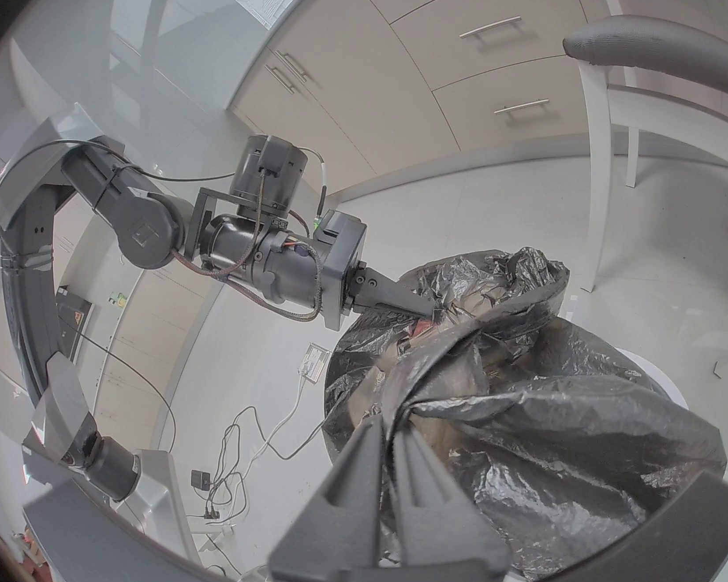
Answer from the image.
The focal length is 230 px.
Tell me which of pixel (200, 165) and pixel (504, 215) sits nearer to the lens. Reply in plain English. Pixel (504, 215) is closer to the camera.
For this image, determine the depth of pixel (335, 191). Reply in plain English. About 1136 millimeters from the camera.
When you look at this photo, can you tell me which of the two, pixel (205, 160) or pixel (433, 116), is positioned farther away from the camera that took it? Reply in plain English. The farther one is pixel (205, 160).
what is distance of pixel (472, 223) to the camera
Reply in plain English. 620 millimeters, roughly.
